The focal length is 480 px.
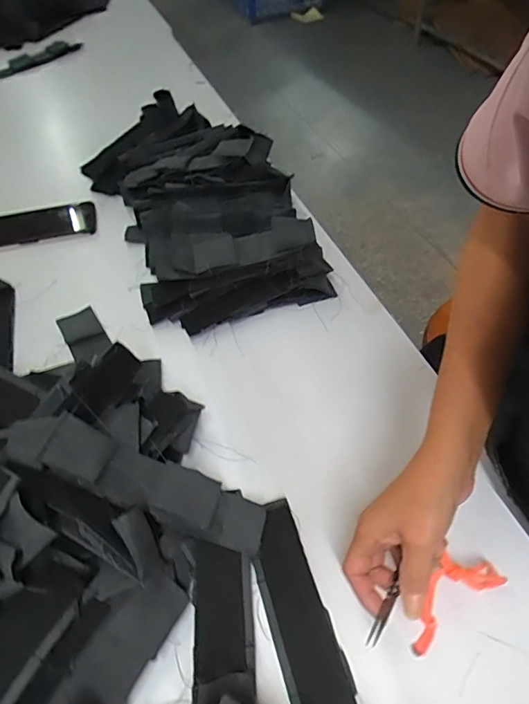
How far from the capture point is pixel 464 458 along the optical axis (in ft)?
1.105

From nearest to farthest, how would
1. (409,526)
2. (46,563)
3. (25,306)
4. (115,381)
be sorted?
(409,526) < (46,563) < (115,381) < (25,306)

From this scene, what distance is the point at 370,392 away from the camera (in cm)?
54.0

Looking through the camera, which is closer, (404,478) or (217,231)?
(404,478)

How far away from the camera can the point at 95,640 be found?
13.39 inches

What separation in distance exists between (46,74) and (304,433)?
1242 millimetres

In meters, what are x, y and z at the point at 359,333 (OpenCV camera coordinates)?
(0.114, -0.022, 0.584)

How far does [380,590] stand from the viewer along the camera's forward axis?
1.186 ft

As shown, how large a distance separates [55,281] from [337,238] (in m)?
1.332

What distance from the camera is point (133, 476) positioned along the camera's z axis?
15.85 inches

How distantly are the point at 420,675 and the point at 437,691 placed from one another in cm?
1.4

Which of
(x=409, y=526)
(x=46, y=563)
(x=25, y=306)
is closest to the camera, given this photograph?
(x=409, y=526)

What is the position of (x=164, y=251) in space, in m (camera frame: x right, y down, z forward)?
(-0.125, -0.126, 0.605)

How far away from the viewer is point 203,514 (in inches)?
16.05

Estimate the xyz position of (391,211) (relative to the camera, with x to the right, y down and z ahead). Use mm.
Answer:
(516, -572, 1969)

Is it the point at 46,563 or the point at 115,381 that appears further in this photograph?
the point at 115,381

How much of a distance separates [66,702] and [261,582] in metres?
0.157

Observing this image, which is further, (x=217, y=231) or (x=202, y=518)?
(x=217, y=231)

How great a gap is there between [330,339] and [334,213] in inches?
55.90

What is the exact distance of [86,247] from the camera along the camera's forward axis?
71.5 cm

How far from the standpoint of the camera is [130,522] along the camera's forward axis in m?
0.347

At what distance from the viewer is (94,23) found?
127.4 centimetres

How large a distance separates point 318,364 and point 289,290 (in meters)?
0.100
